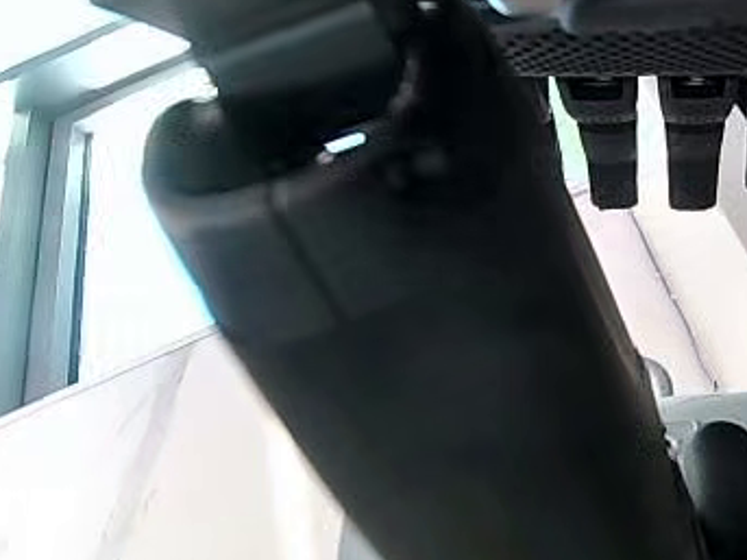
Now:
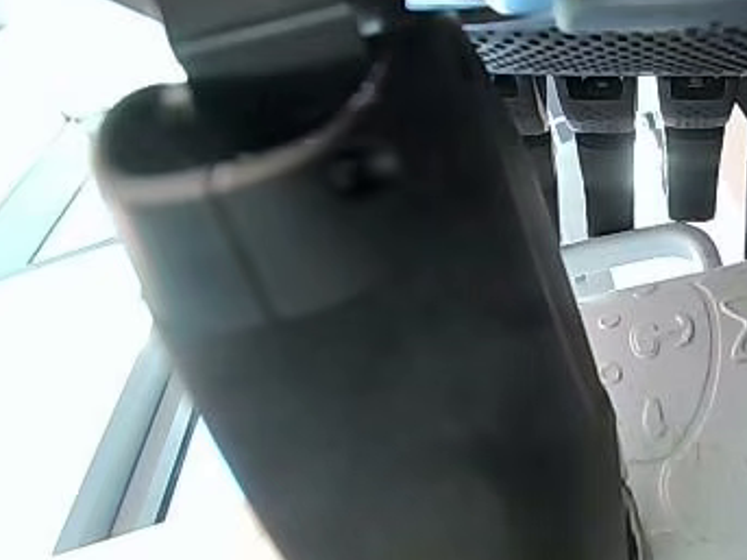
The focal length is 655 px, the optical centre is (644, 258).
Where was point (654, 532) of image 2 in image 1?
hidden
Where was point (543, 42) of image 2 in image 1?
on the gripper
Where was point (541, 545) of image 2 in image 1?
on the gripper
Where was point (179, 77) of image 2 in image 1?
on the gripper
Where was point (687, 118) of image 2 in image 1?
on the gripper
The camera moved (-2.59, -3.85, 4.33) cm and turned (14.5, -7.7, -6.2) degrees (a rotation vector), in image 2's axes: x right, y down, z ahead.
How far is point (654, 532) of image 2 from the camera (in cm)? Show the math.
In image 1: hidden, so can't triangulate
Depth by eye ≈ 10.3 cm
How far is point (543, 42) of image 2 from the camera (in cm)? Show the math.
In image 1: it moves with the camera, so can't triangulate
Depth by eye ≈ 8.6 cm
